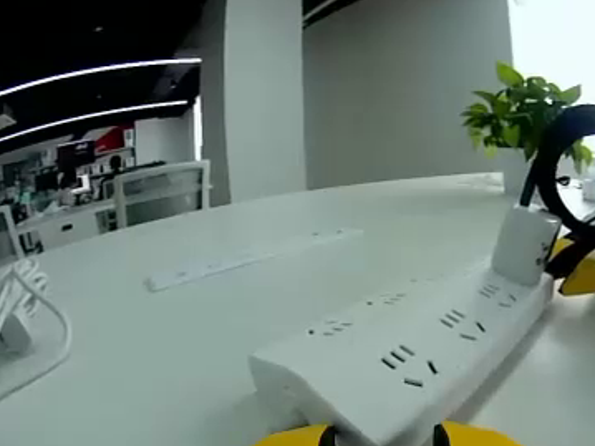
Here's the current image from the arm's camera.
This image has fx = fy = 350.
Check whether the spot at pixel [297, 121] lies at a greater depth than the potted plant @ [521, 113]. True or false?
true

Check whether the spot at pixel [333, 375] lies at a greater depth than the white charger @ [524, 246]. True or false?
false

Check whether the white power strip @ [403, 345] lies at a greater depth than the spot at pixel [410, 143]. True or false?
false

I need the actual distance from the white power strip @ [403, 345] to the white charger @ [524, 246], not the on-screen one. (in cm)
10.8cm

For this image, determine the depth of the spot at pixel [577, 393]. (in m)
0.105m

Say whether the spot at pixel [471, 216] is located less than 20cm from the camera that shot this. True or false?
false

